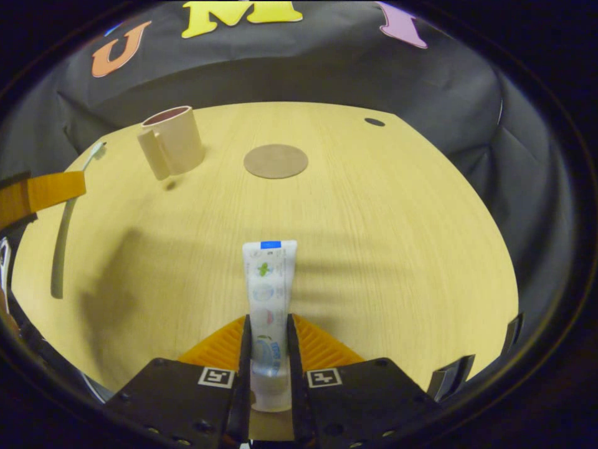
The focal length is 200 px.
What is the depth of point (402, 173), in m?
0.26
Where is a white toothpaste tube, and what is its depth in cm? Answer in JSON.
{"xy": [268, 280], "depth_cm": 13.2}
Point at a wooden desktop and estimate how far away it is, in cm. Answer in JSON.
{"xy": [403, 249], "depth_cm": 17.9}
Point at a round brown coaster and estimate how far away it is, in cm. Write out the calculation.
Pixel: (275, 161)
Edge pixels: (243, 161), (308, 161)
Apparent size = 308 - 243 = 65 px
Real size: about 9.1 cm
Depth = focal length * real size / apparent size = 200 * 9.1 / 65 = 28.0 cm
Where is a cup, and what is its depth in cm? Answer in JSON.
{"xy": [172, 140], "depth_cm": 21.3}
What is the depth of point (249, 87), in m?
0.42
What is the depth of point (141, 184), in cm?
25.5
